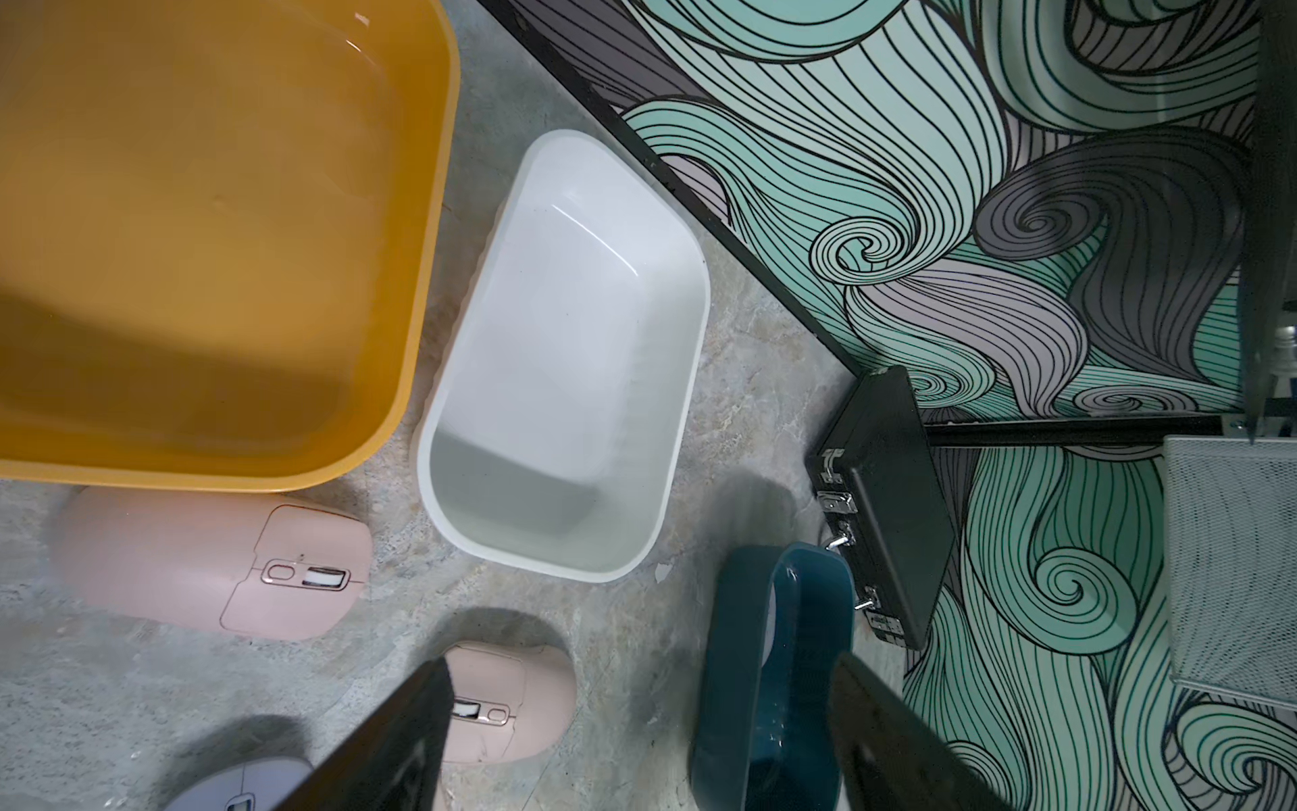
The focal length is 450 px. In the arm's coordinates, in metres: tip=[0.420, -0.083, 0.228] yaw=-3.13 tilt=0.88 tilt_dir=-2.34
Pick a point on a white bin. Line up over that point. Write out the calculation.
White bin: at (547, 437)
Spot straight below the gripper: (395, 543)
Error right in the picture ≈ 0.096 m
Error up in the picture ≈ 0.059 m
Picture right, in the arm's axes = (cos(yaw), sin(yaw)) = (cos(-3.13), sin(-3.13)) = (-1.000, -0.012)
Picture up, in the arm's axes = (-sin(yaw), cos(yaw)) = (0.012, -1.000)
Move = error right × picture right + error up × picture up = 0.096 × (-1.000, -0.012) + 0.059 × (0.012, -1.000) = (-0.095, -0.060) m
Goal = tip + move = (0.420, -0.083) + (-0.095, -0.060) = (0.325, -0.143) m
Length of the move = √((-0.095)² + (-0.060)²) = 0.112 m
Already lined up (within 0.02 m)? 0.112 ≥ 0.02, so no
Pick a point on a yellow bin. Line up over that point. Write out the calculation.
Yellow bin: at (227, 139)
Spot straight below the gripper: (395, 543)
Error right in the picture ≈ -0.084 m
Error up in the picture ≈ 0.188 m
Picture right, in the arm's axes = (cos(yaw), sin(yaw)) = (cos(-3.13), sin(-3.13)) = (-1.000, -0.012)
Picture up, in the arm's axes = (-sin(yaw), cos(yaw)) = (0.012, -1.000)
Move = error right × picture right + error up × picture up = -0.084 × (-1.000, -0.012) + 0.188 × (0.012, -1.000) = (0.086, -0.187) m
Goal = tip + move = (0.420, -0.083) + (0.086, -0.187) = (0.506, -0.270) m
Length of the move = √(0.086² + (-0.187)²) = 0.206 m
Already lined up (within 0.02 m)? 0.206 ≥ 0.02, so no
